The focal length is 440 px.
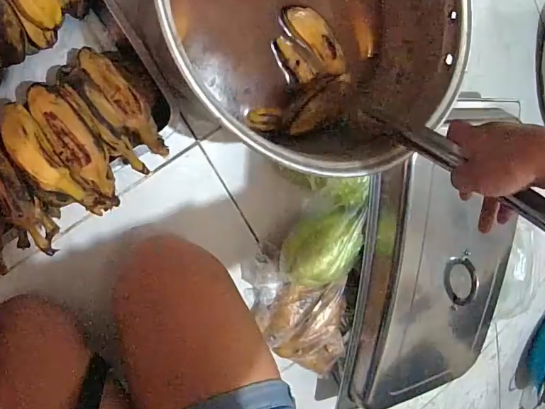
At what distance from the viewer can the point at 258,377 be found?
0.428 meters

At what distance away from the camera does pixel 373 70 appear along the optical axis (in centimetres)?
52.5

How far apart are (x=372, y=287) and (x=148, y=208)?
0.332m

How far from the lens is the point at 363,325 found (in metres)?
0.632

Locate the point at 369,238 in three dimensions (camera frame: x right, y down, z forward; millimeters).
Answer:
(134, 47, 589)

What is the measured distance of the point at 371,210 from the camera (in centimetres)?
57.6

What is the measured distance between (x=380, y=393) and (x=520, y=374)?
74.1 centimetres

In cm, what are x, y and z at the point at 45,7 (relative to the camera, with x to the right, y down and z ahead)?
(-19.9, -18.3, 33.0)

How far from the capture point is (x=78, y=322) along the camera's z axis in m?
0.459

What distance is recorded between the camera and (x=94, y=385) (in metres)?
0.397

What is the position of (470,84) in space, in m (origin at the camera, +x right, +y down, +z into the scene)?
(0.369, -0.204, 0.712)

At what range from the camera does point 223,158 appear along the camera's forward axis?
560 mm

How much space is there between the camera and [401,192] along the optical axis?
551 millimetres

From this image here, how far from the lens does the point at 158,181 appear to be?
0.539 meters
